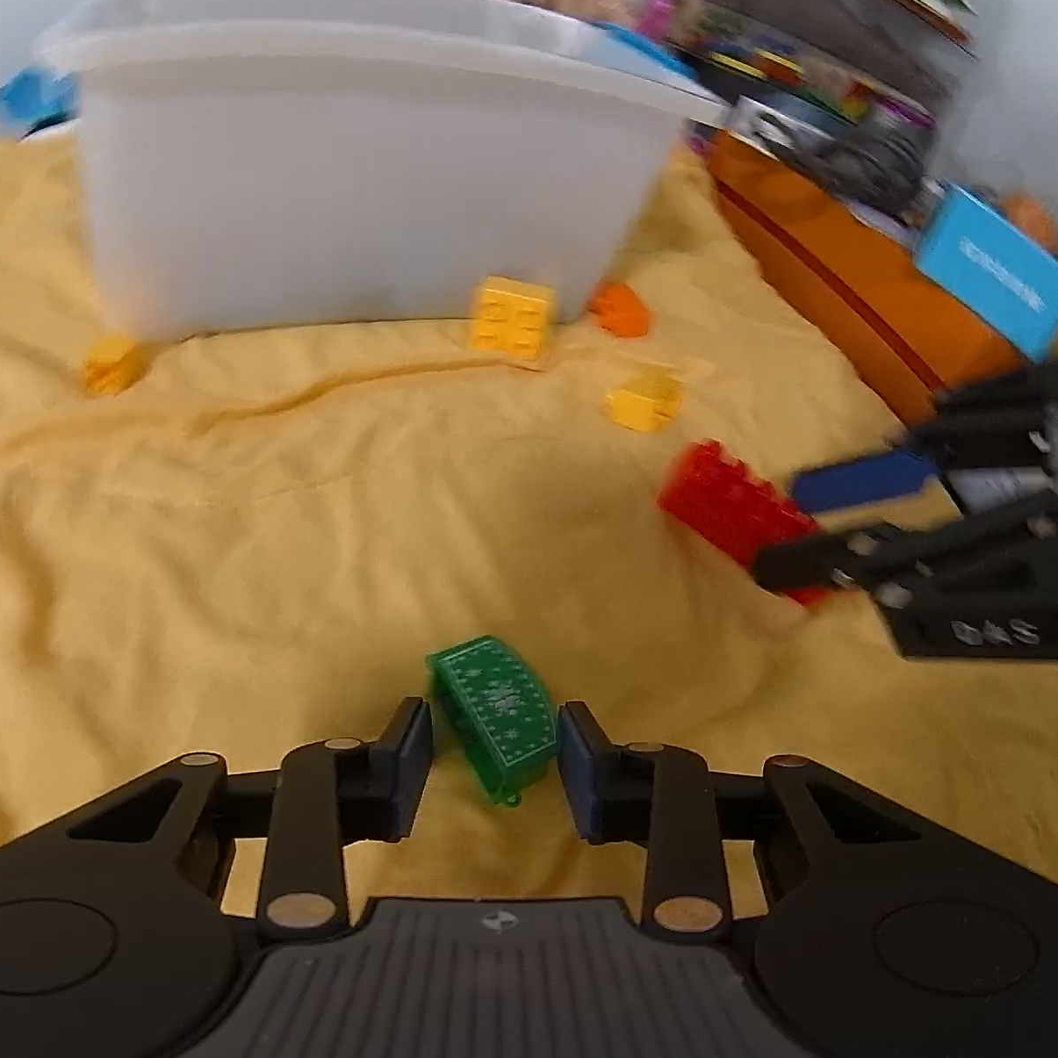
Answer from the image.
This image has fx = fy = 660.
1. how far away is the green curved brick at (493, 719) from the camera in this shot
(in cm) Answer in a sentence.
From the viewpoint of this photo, the green curved brick at (493, 719) is 15.1cm away.
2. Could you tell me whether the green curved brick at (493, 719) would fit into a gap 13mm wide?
No.
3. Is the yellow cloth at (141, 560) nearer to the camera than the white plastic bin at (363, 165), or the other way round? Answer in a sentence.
Comparing the white plastic bin at (363, 165) and the yellow cloth at (141, 560), the smaller distance from the camera belongs to the yellow cloth.
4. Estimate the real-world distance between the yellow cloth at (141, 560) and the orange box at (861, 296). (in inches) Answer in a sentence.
From the yellow cloth at (141, 560) to the orange box at (861, 296) it is 17.0in.
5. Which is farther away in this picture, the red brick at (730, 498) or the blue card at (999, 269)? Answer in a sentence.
Of the red brick at (730, 498) and the blue card at (999, 269), the more remote from the camera is the blue card.
